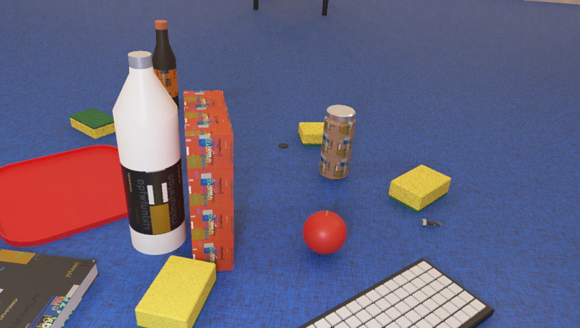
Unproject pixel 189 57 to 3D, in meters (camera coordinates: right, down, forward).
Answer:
(-0.368, -0.393, 1.637)

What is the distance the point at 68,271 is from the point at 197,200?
21.5cm

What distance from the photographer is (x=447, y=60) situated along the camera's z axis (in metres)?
1.804

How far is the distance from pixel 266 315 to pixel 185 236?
0.212 metres

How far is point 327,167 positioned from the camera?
3.037 ft

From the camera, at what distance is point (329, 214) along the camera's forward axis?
72.0cm

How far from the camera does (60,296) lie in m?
0.594

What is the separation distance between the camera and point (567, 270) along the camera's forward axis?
2.415ft

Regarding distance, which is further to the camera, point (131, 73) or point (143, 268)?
point (143, 268)

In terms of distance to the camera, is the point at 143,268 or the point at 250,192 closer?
the point at 143,268

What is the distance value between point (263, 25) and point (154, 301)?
1781 millimetres

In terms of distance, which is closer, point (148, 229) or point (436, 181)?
point (148, 229)

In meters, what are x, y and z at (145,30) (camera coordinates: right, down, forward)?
(-0.628, -0.580, 1.935)

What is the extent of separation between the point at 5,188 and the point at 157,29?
0.506 m

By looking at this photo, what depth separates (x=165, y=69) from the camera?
3.735 ft

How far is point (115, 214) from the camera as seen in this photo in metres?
0.791

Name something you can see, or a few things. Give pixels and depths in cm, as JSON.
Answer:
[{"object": "bottle", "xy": [165, 61], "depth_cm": 112.9}, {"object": "sponge", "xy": [176, 294], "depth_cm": 59.3}]

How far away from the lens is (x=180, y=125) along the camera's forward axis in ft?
3.707
